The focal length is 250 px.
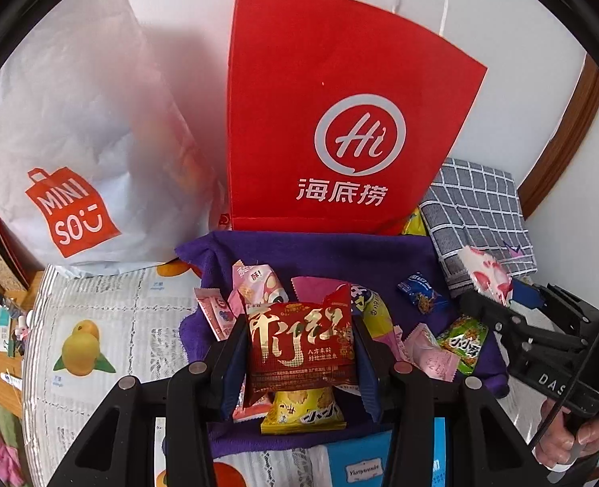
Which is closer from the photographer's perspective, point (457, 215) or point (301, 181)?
point (301, 181)

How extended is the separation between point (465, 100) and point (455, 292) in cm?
22.3

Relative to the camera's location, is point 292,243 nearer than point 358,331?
No

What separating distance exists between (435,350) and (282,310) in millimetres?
208

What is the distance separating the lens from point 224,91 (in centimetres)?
23.1

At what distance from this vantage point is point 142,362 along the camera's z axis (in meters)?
0.18

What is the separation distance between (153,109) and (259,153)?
99 millimetres

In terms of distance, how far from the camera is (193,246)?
23.0 cm

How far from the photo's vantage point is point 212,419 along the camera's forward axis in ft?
0.20

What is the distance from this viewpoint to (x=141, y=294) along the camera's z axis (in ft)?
0.73

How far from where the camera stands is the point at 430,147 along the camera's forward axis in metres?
0.21

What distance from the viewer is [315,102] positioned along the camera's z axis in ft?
0.54

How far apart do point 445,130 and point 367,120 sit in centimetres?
9.0

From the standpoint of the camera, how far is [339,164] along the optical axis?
21.7 centimetres

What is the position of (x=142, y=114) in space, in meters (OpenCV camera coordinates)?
(-0.113, -0.096, 0.135)

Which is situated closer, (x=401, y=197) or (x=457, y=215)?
(x=401, y=197)

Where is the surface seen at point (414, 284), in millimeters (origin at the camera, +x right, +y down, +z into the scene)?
(140, 49, 276)

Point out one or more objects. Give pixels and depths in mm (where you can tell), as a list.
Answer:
- blue box [356, 469]
- white Miniso bag [75, 148]
- red Haidilao paper bag [336, 112]: 174 mm
- fruit-print cover [103, 332]: 184 mm
- purple cloth [344, 256]: 286 mm
